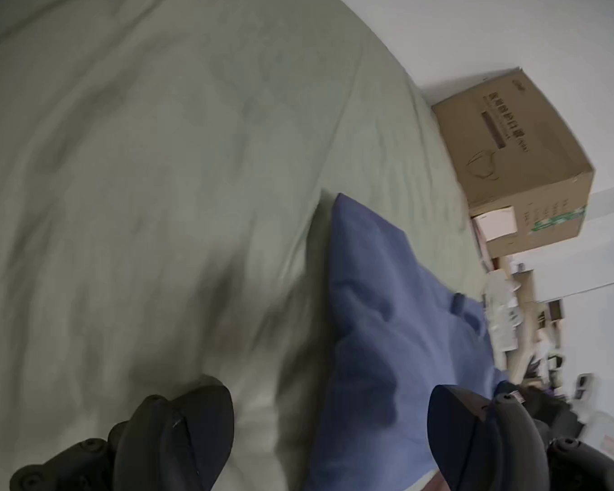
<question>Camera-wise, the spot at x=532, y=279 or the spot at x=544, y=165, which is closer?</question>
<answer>spot at x=544, y=165</answer>
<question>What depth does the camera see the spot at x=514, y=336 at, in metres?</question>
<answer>0.661</answer>
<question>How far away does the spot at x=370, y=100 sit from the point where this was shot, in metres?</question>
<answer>0.298</answer>
